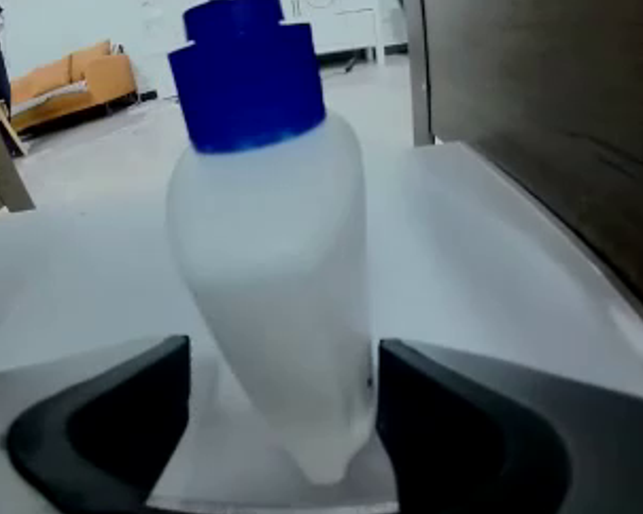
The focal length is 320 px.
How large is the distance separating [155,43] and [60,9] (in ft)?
4.439

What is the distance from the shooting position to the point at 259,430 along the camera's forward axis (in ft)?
0.424

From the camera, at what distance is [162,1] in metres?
1.897

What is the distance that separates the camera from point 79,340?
16.4cm

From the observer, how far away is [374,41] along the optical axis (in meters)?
2.115

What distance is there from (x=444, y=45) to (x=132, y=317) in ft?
1.253

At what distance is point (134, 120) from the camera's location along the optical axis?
186.4cm

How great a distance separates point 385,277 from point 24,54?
429.7 cm

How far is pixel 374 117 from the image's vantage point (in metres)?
1.179

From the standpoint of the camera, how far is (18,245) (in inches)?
9.62

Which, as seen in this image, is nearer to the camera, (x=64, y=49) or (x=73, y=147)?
(x=73, y=147)

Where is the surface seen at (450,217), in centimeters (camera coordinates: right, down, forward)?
(9.3, -2.6, 22.5)

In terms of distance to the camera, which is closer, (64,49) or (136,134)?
(136,134)

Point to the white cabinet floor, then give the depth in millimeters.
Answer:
(518,249), 192 millimeters

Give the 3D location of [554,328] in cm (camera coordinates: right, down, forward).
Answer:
(11.6, 3.9, 14.7)

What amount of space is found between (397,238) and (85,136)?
2.385 metres

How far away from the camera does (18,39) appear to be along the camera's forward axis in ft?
6.512

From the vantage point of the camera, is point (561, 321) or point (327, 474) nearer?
point (327, 474)
